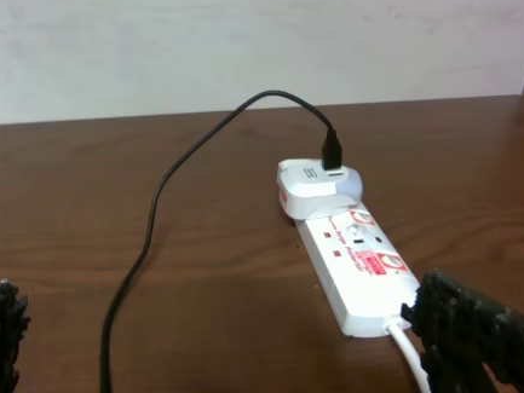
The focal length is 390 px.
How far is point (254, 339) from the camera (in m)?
0.28
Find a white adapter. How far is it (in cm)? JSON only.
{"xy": [370, 284], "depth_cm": 28.1}
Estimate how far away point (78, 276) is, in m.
0.33
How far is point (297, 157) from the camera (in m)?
0.49
